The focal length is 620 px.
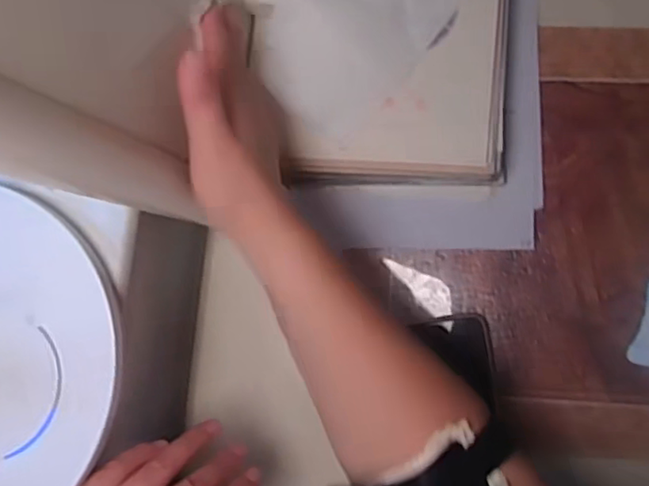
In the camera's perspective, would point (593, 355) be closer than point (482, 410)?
No

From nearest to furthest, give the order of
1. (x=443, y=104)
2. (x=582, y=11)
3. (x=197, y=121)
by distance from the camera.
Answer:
(x=197, y=121), (x=443, y=104), (x=582, y=11)

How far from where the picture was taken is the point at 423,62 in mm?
442

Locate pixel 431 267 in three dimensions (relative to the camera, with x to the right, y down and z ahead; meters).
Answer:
(0.087, 0.020, 0.497)

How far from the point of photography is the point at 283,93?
458 millimetres

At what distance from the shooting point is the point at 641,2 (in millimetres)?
480

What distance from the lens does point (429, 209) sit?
493 mm

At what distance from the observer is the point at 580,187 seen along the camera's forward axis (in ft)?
1.534

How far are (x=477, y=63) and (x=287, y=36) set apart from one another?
0.138 m

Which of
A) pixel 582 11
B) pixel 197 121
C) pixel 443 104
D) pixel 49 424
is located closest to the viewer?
pixel 197 121

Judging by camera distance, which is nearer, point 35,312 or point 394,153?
point 35,312

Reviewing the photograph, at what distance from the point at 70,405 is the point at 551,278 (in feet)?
1.098

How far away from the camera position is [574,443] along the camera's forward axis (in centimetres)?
46.0

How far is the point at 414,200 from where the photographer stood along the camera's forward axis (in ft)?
1.620

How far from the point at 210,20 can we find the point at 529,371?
338 mm

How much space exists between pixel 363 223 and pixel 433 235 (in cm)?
5.7

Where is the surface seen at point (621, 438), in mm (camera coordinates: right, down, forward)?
(226, 150, 450)

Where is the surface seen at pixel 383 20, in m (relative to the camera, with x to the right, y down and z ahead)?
(0.043, -0.160, 0.439)

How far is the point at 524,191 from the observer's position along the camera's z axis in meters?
0.470

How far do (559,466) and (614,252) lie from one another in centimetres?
17.1

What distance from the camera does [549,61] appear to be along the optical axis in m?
0.483

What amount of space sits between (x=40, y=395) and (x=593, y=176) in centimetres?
40.1
